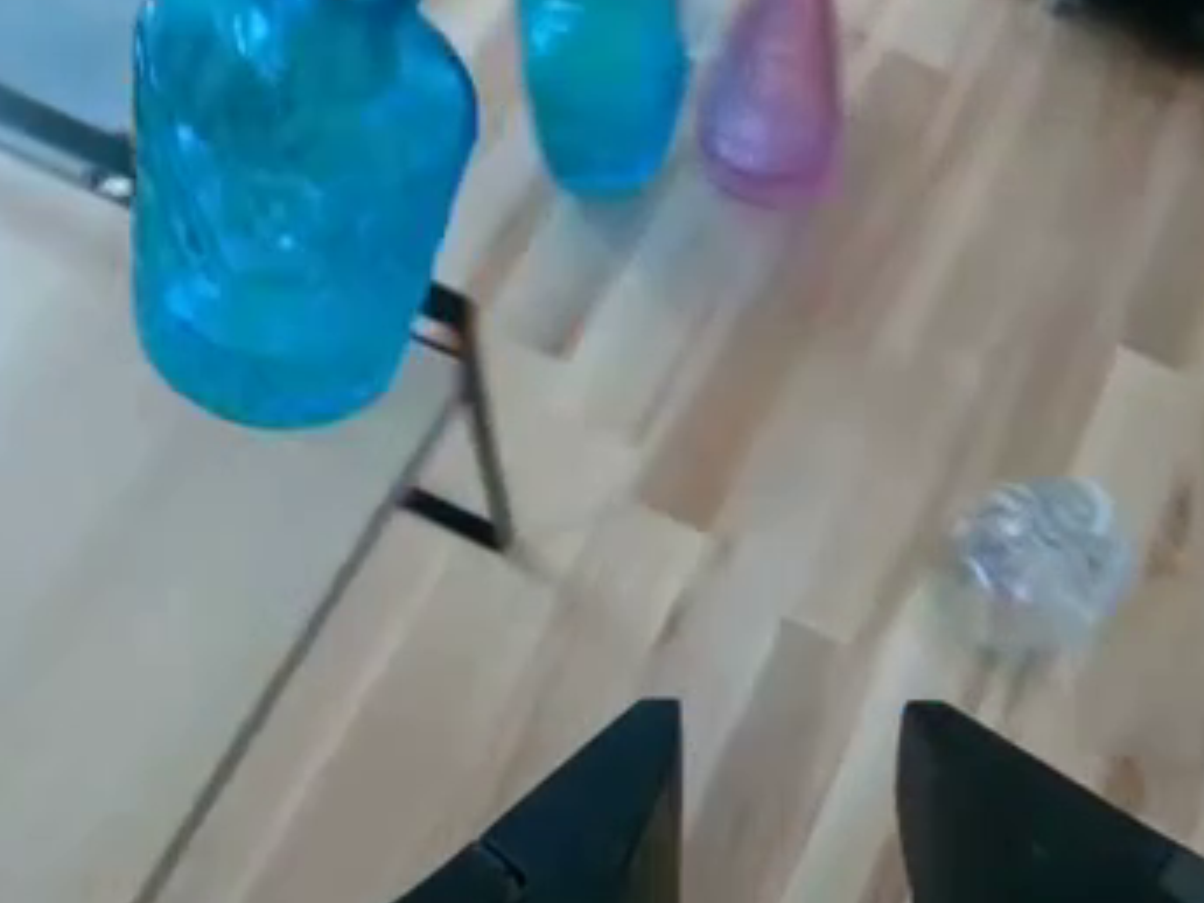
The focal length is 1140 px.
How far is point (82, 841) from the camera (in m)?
0.28
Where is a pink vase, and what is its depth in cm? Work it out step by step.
Position in the image: (771, 110)
Edges: (719, 61), (838, 61)
Span in pixels = 838 - 719 = 119 px
Real span ≈ 5.2 cm
Distance from the camera = focal length * real span / span in pixels = 1140 * 5.2 / 119 = 49.8 cm
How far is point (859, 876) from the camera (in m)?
0.44
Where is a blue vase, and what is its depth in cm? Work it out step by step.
Position in the image: (302, 78)
Edges: (138, 171), (463, 171)
Span in pixels = 463 - 138 = 325 px
Real span ≈ 6.0 cm
Distance from the camera = focal length * real span / span in pixels = 1140 * 6.0 / 325 = 21.0 cm
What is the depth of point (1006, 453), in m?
0.51
